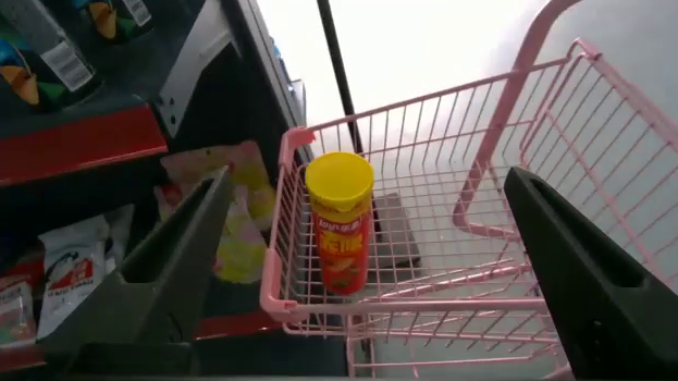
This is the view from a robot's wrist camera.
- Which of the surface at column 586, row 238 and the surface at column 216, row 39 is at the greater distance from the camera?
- The surface at column 216, row 39.
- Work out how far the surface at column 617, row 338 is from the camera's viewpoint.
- 7.0 centimeters.
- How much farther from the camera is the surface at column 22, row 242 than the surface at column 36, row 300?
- 12.7 centimeters.
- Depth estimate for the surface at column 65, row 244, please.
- 74.6 centimeters.
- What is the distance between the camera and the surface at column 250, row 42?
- 55.3 centimeters.
